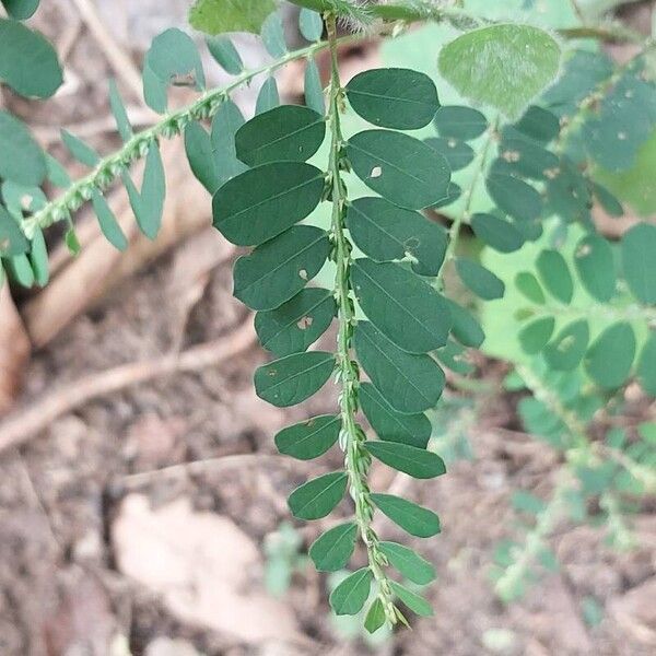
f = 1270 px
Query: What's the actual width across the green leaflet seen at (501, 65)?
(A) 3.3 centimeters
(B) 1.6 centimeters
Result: B
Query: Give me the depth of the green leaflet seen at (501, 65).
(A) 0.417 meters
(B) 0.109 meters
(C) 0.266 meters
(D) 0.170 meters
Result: D
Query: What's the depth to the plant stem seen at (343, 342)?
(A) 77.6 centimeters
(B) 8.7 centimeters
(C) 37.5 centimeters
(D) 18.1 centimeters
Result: D
